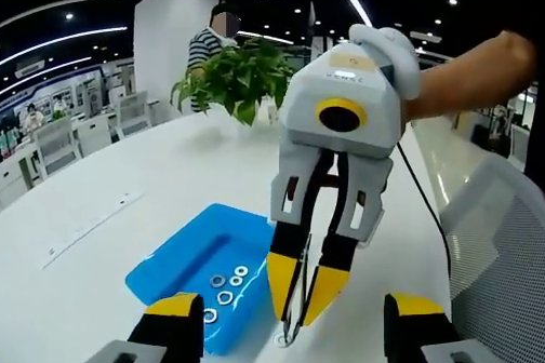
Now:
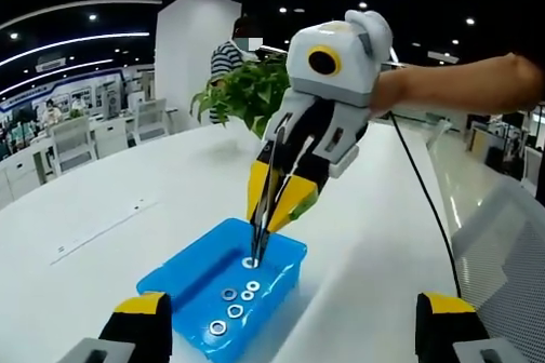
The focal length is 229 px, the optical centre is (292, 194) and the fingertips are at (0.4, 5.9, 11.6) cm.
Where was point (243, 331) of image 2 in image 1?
[234, 317]
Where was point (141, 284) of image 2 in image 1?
[129, 277]
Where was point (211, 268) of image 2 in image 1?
[198, 256]
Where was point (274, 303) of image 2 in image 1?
[263, 287]
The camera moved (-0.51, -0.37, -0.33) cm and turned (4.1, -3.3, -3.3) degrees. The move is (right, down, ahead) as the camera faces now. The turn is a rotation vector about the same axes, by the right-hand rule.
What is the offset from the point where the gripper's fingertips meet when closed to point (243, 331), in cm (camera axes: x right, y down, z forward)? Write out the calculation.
Same point in image 1: (234, 317)
Lens distortion: too large to triangulate
Depth by eye ≈ 16.6 cm
Right of the camera ≈ -4.1 cm
Down from the camera ≈ 11.6 cm
From the fingertips = (right, down, depth) - fingertips = (-4.1, 11.6, 16.6) - (0.4, 5.9, 11.6) = (-4.5, 5.7, 5.0) cm
Would closing now pinch that exact spot? no
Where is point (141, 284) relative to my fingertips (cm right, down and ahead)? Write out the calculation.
Same point in image 1: (129, 277)
Lens distortion: too large to triangulate
Depth by eye ≈ 18.3 cm
Right of the camera ≈ -15.5 cm
Down from the camera ≈ 9.3 cm
From the fingertips = (right, down, depth) - fingertips = (-15.5, 9.3, 18.3) - (0.4, 5.9, 11.6) = (-15.9, 3.4, 6.7) cm
Would closing now pinch that exact spot? no
